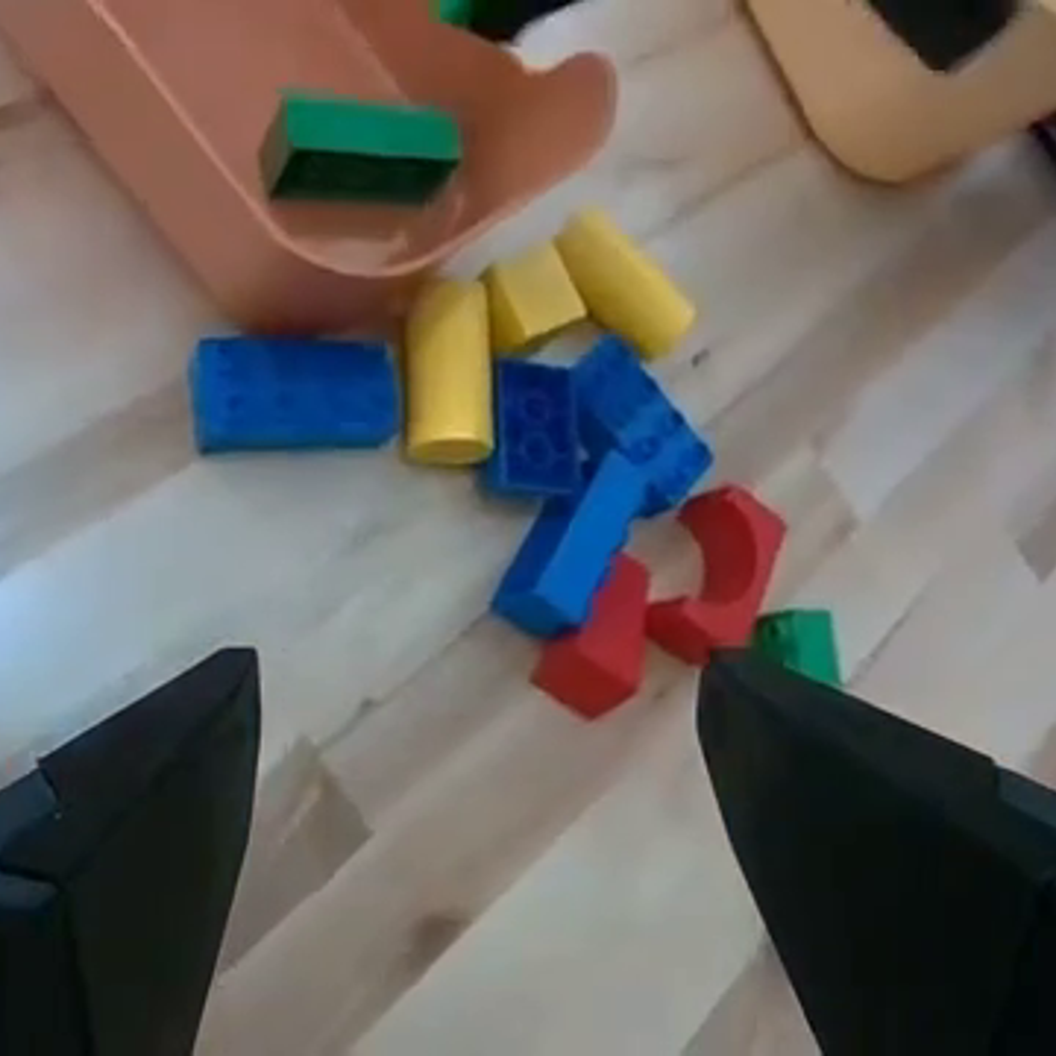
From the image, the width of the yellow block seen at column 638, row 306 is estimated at 3 cm.
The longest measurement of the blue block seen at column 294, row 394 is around 7 cm.
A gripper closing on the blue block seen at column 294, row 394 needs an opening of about 4 cm.
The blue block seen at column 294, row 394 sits 30 cm from the camera.
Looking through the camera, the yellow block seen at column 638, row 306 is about 36 cm away.
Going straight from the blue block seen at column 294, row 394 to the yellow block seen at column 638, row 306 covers 15 cm.
